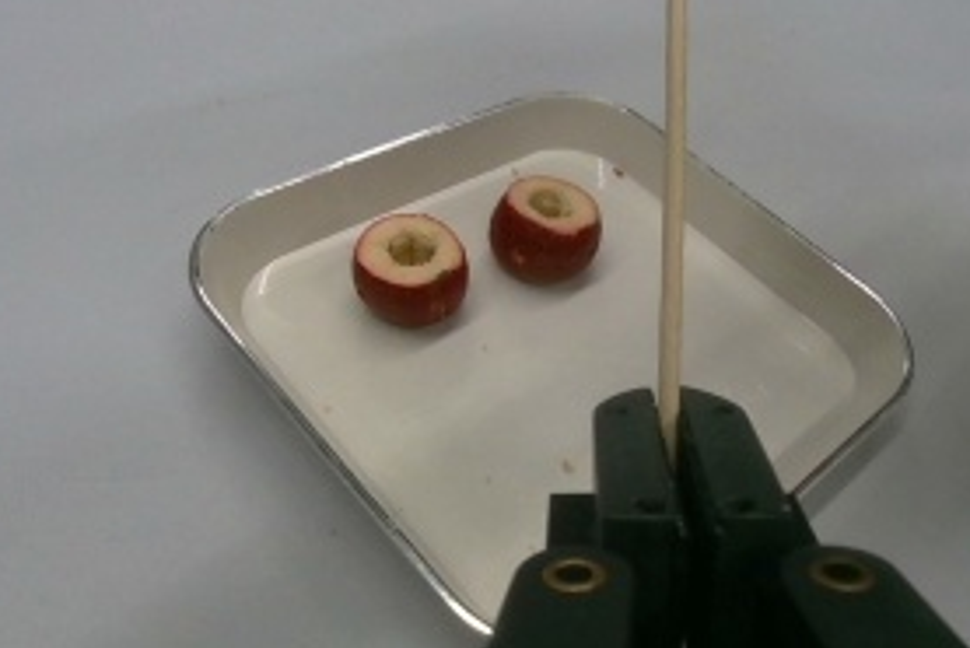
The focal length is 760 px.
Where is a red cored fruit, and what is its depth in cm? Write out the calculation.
Pixel: (411, 274)
Opposite edges: (355, 271), (467, 271)
Size in pixels = 467 - 355 = 112 px
Real size ~ 2.8 cm
Depth = focal length * real size / size in pixels = 760 * 2.8 / 112 = 19.0 cm
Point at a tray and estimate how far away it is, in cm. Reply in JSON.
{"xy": [442, 411], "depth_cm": 18.9}
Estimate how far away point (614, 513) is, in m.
0.08
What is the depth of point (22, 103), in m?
0.23
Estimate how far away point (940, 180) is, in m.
0.30
